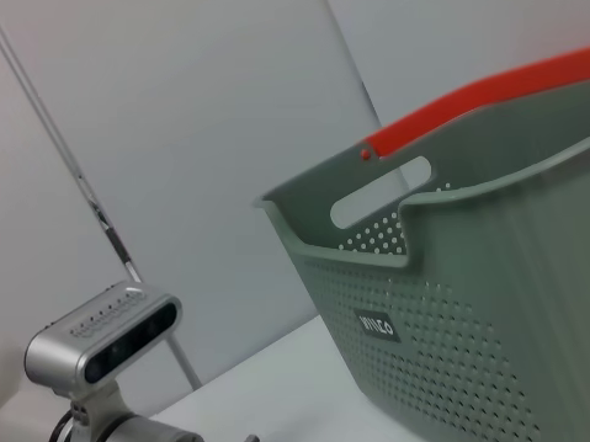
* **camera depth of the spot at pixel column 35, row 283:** 32.9 in
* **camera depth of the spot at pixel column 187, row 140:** 34.3 in
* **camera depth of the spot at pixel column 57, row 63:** 32.4 in
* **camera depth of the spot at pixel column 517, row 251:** 12.9 in
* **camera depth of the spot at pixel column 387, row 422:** 23.2 in
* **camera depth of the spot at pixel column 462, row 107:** 27.3 in
